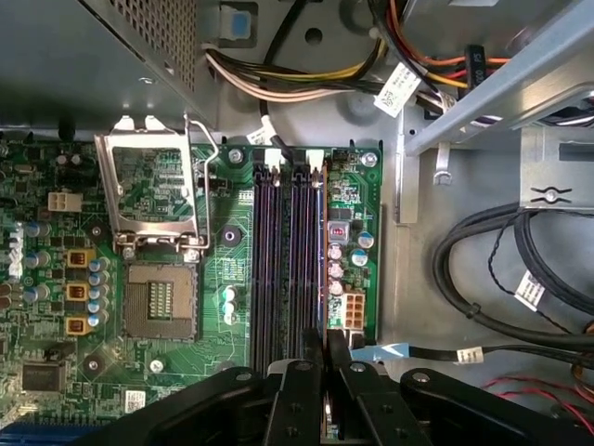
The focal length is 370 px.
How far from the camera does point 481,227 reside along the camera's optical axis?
0.198m

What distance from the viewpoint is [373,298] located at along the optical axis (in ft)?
0.648

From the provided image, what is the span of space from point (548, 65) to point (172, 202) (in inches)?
6.82

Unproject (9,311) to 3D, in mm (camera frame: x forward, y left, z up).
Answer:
(205, 163, -48)

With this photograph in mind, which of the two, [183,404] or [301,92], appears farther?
[301,92]

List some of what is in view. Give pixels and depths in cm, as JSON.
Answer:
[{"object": "open CPU socket", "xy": [159, 297], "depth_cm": 20.1}, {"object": "ram", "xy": [322, 252], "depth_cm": 19.0}, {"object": "metal drive cage", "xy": [485, 85], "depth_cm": 10.6}]

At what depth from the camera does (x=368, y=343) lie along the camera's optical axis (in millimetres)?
196

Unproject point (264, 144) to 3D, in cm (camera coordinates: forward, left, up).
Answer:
(20.4, 1.8, 4.6)

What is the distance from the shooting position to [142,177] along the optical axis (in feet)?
0.656

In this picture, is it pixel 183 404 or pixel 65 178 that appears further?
pixel 65 178

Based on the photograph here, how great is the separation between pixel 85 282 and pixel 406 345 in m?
0.173

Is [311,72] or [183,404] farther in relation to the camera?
[311,72]

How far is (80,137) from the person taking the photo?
207 millimetres

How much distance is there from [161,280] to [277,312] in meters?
0.066

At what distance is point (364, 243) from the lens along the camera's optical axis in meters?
0.191

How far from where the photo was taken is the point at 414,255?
0.690 feet

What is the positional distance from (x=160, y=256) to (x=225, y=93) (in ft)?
0.321

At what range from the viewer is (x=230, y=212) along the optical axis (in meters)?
0.199
